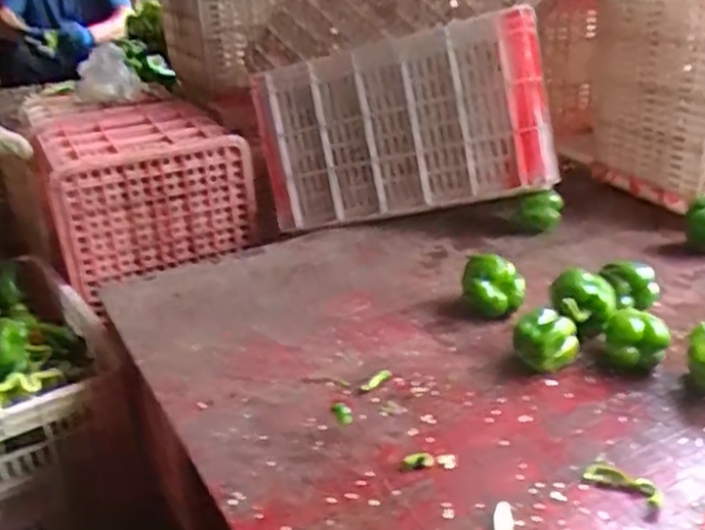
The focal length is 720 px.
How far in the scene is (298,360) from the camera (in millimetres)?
917

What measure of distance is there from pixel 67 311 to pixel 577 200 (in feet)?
3.42

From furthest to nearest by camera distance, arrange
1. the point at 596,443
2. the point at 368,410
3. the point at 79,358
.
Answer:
1. the point at 79,358
2. the point at 368,410
3. the point at 596,443

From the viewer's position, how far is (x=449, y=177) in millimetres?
1253

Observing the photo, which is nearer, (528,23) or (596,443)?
(596,443)

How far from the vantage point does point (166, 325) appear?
1.09 meters

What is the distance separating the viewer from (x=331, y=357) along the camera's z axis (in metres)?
0.92

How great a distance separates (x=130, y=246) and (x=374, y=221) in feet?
1.59

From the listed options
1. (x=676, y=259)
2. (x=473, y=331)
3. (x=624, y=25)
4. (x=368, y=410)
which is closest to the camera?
(x=368, y=410)

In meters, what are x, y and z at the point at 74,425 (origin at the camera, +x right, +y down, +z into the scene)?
(-0.386, 0.223, 1.002)

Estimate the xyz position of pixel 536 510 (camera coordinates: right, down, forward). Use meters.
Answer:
(0.169, 0.225, 0.662)

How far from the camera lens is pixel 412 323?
0.97 meters

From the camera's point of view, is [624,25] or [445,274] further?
[624,25]

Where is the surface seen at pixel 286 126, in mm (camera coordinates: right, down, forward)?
(-113, -236, 1233)

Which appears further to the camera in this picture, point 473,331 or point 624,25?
point 624,25

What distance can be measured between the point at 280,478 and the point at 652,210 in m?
1.08

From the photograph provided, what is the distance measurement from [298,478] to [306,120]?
0.70 m

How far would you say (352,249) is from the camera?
3.826 ft

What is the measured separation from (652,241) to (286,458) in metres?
0.81

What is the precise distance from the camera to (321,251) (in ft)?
3.82

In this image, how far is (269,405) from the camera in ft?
2.73

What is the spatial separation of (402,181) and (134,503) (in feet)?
2.24

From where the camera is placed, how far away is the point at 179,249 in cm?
140.7
